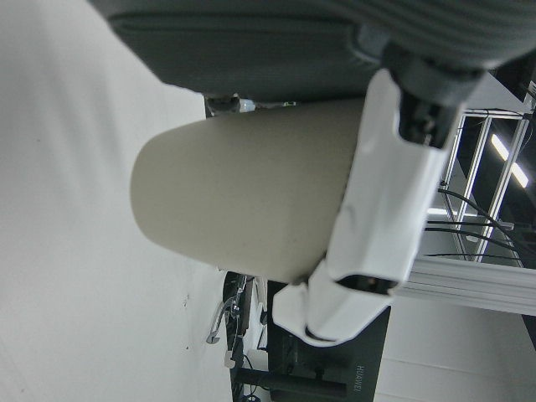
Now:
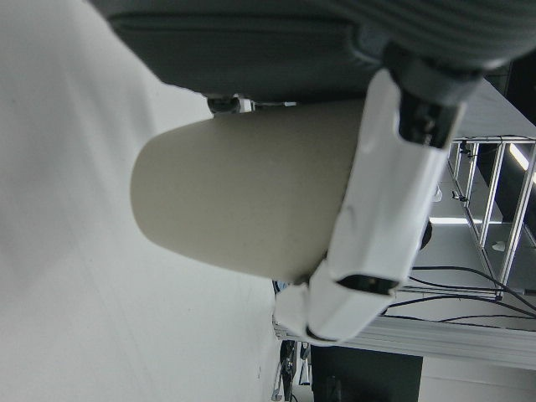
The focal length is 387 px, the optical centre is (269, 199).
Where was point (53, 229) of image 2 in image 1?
out of view
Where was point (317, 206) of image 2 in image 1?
moved
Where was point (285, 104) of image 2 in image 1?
moved
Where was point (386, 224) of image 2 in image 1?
moved
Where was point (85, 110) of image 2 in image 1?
out of view
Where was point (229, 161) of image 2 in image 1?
moved
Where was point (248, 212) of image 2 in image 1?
moved
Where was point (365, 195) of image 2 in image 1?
moved
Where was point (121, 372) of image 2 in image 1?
out of view
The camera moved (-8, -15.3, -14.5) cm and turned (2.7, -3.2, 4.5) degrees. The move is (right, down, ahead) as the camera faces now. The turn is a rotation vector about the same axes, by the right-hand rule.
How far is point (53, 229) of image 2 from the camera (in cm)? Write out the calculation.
Same point in image 1: out of view, so can't triangulate
Depth by eye ≈ 20.4 cm
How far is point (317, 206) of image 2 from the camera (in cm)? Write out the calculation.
Same point in image 1: it moved, so can't triangulate
Depth by eye ≈ 10.5 cm
